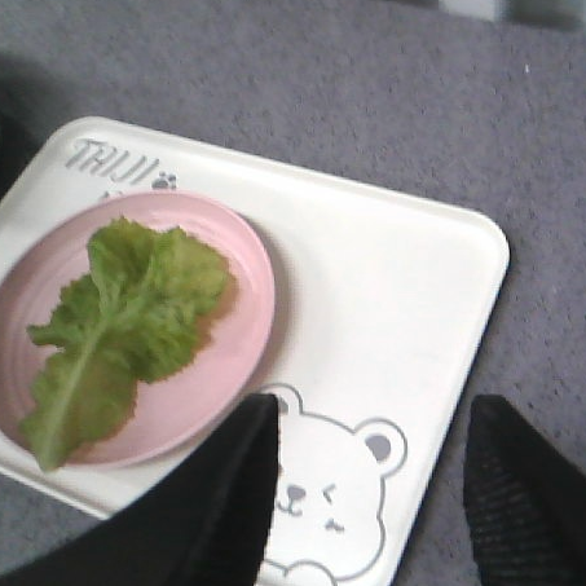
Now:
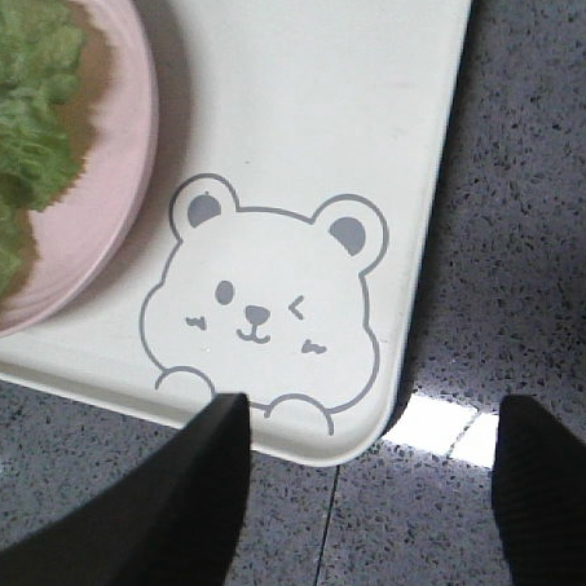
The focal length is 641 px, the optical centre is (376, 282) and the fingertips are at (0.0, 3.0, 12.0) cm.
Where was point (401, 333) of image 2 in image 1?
[406, 527]
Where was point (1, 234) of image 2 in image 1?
[118, 394]
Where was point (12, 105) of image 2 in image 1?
[165, 309]
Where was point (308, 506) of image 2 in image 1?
out of view
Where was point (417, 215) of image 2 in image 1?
[431, 443]
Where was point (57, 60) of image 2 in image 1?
[202, 288]
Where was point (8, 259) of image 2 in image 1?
[115, 413]
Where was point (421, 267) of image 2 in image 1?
[430, 479]
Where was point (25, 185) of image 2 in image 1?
[143, 363]
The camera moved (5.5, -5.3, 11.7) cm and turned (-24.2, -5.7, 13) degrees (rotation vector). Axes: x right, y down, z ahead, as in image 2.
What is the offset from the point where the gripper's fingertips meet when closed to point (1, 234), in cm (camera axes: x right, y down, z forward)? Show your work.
In image 1: (118, 394)
Lens distortion: small
With the camera's turn undone = (118, 394) rotated by (24.2, 5.7, -13) degrees = (190, 169)
Shift in x = 190 − 1 = 189 px
Pixels from centre = 190 − 376 = -186 px
Depth = (focal length × move right − pixels from centre × move ahead) ÷ shift = (641 × 5.5 − (-186) × 11.7) ÷ 189 = (3525.5 − (-2176.2)) ÷ 189 = 5701.7 ÷ 189 = 30.2 cm
Right of the camera ≈ -17.5 cm
Down from the camera ≈ -2.3 cm
Offset = (right, down, depth) − fingertips = (-17.5, -2.3, 30.2) − (0.0, 3.0, 12.0) = (-17.5, -5.3, 18.2) cm
Between the fingers? no
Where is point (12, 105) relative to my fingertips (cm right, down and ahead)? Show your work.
In image 1: (165, 309)
Lens distortion: small
With the camera's turn undone = (165, 309) rotated by (24.2, 5.7, -13) degrees = (204, 74)
Shift in x = 204 − 12 = 192 px
Pixels from centre = 204 − 376 = -172 px
Depth = (focal length × move right − pixels from centre × move ahead) ÷ shift = (641 × 5.5 − (-172) × 11.7) ÷ 192 = (3525.5 − (-2012.4)) ÷ 192 = 5537.9 ÷ 192 = 28.8 cm
Right of the camera = (x − centre x) × depth ÷ focal length = (12 − 376) × 28.8 ÷ 641 = -16.4 cm
Down from the camera = (y − centre y) × depth ÷ focal length = (105 − 282) × 28.8 ÷ 641 = -8.0 cm
Offset = (right, down, depth) − fingertips = (-16.4, -8.0, 28.8) − (0.0, 3.0, 12.0) = (-16.4, -11.0, 16.8) cm
Between the fingers? no
